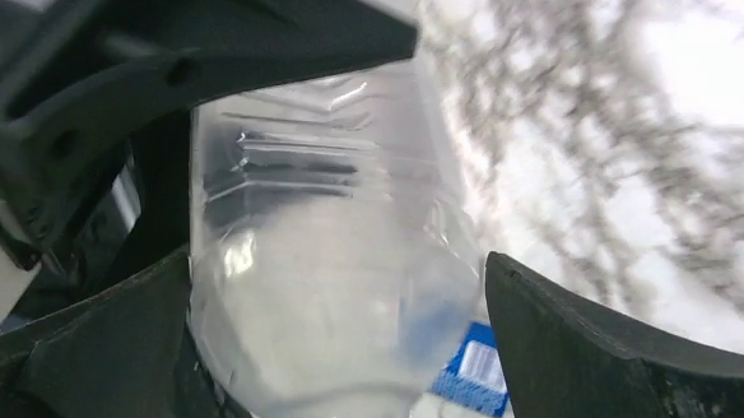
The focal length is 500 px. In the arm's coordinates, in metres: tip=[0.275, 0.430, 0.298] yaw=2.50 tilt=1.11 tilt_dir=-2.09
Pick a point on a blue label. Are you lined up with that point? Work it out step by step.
Blue label: pixel (472, 381)
Where the gripper would land, going straight down: (437, 298)
Gap right in the image ≈ 0.026 m
Gap up in the image ≈ -0.059 m
Image right, in the arm's axes = (cos(yaw), sin(yaw)) = (cos(2.50), sin(2.50)) = (-0.801, 0.598)
Image up, in the arm's axes = (-sin(yaw), cos(yaw)) = (-0.598, -0.801)
Move = gap right * image right + gap up * image up = 0.026 * (-0.801, 0.598) + (-0.059) * (-0.598, -0.801) = (0.014, 0.063) m
Goal = tip + move = (0.275, 0.430) + (0.014, 0.063) = (0.289, 0.493) m
Distance to move = sqrt(0.014^2 + 0.063^2) = 0.065 m
Lined up (within 0.02 m)? 0.065 >= 0.02, so no
